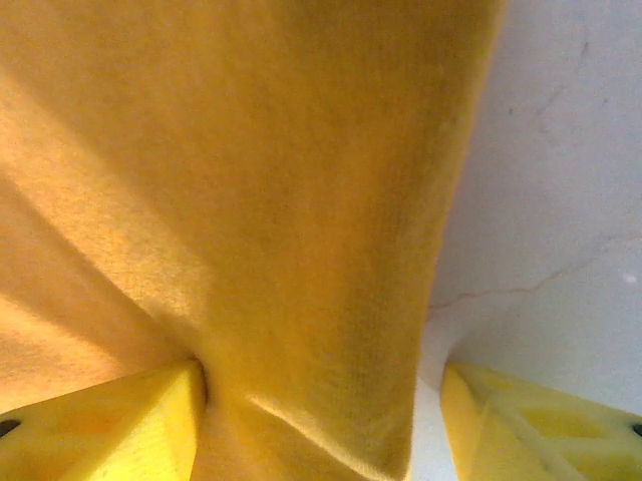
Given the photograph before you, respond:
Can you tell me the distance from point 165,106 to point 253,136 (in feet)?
0.059

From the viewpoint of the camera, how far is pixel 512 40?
6.2 centimetres

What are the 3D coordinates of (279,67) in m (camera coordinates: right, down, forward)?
(-0.007, -0.031, 0.070)

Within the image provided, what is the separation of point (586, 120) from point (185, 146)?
0.071 metres

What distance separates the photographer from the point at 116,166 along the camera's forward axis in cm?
8.0

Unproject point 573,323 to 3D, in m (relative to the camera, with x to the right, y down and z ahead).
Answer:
(0.051, 0.017, 0.078)

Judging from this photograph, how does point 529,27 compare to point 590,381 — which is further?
point 590,381

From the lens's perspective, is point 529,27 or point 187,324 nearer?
point 529,27

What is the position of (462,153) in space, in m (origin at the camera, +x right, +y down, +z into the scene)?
(0.026, -0.016, 0.071)

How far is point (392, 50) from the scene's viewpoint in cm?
6.6

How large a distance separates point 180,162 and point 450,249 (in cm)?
5.7

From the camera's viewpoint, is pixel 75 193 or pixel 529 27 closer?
pixel 529 27

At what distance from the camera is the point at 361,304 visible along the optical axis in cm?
8.1

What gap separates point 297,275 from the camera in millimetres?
84

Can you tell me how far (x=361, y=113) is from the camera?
71 mm

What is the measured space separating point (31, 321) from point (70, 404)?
1.28 inches

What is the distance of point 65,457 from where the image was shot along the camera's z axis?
61 mm

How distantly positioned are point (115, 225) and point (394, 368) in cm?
6.7

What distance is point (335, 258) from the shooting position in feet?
0.262

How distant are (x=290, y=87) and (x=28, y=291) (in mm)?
75

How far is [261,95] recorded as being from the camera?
72 millimetres
